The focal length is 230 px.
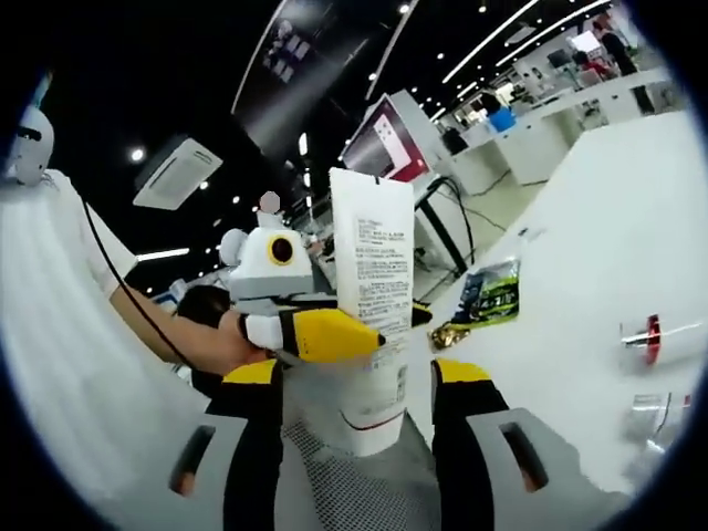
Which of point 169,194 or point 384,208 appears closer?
point 384,208

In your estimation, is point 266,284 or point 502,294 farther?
point 502,294

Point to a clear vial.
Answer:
(655, 412)

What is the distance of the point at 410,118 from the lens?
12.861 ft

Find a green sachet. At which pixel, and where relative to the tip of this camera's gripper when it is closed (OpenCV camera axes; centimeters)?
[490, 292], offset (20.6, -0.4, 20.4)

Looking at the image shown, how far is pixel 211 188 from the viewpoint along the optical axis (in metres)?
2.99

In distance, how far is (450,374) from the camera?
84mm

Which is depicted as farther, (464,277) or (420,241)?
(420,241)

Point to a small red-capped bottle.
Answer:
(643, 337)

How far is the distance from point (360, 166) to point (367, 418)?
0.72m

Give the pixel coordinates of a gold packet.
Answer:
(448,333)

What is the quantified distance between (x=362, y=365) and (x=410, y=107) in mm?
5032

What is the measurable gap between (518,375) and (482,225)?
2.50m

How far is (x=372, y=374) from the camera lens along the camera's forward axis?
0.395 ft

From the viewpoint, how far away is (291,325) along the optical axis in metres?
0.12

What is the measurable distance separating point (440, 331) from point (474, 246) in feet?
6.60

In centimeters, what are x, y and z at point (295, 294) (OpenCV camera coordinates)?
(-5.6, 3.2, 21.0)

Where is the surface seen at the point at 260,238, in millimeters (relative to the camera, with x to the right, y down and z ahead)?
(-84, -20, 193)

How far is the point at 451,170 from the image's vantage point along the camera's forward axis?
3482 millimetres

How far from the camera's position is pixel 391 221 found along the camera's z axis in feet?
0.42

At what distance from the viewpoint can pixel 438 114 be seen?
4.23 m
